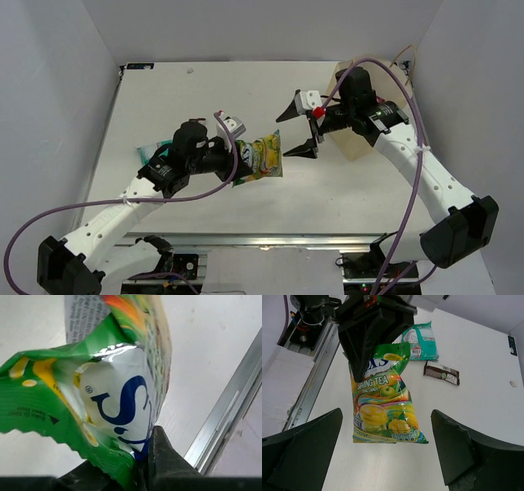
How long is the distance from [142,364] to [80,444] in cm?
3.1

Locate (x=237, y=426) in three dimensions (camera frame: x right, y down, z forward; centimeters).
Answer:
(15.2, 4.8, 38.6)

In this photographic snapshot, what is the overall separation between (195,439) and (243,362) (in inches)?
5.77

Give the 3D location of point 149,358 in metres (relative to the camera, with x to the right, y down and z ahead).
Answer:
(0.006, -0.011, 0.093)

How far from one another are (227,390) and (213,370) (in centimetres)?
3.5

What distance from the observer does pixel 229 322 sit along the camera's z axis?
42.3 centimetres

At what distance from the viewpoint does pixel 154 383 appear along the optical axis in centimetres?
10.1

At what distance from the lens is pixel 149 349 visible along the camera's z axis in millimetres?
94

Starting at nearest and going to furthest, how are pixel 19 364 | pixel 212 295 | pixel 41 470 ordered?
1. pixel 19 364
2. pixel 41 470
3. pixel 212 295

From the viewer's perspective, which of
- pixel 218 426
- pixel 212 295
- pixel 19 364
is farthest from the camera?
pixel 212 295

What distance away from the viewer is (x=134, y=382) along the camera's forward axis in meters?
0.087

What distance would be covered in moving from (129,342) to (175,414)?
0.290m

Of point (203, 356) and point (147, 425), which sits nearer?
point (147, 425)

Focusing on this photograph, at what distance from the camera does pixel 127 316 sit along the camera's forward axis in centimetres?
9.0

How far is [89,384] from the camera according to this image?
8.3 centimetres

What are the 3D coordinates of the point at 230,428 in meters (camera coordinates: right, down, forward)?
(0.142, 0.050, 0.388)

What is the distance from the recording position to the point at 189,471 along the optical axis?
0.083 meters

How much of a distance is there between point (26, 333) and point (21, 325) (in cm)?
1.1

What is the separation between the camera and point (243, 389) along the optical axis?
40.7 cm

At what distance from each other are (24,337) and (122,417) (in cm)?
27.4

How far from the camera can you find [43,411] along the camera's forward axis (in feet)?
0.247

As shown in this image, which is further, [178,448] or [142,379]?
[178,448]

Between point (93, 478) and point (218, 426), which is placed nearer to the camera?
point (93, 478)
